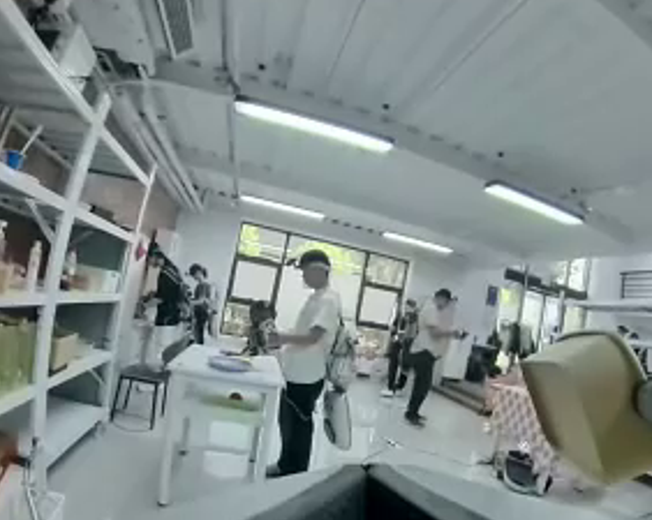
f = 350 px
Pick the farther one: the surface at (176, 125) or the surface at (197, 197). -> surface at (197, 197)
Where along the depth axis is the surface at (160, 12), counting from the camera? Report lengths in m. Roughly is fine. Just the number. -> 1.7
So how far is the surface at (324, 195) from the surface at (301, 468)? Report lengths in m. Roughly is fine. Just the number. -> 3.5
